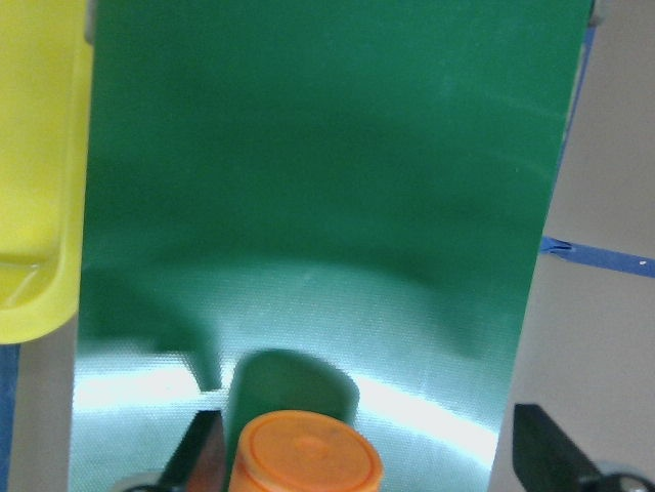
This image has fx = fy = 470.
[INFO] the spot at (343, 433) z-depth (centimetres): 15.5
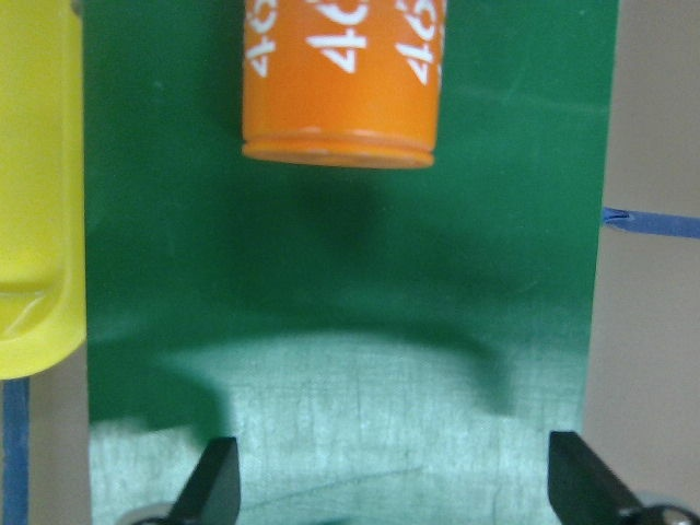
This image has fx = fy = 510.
[INFO] the spot at (295, 489) z-depth (centimetres): 15.2
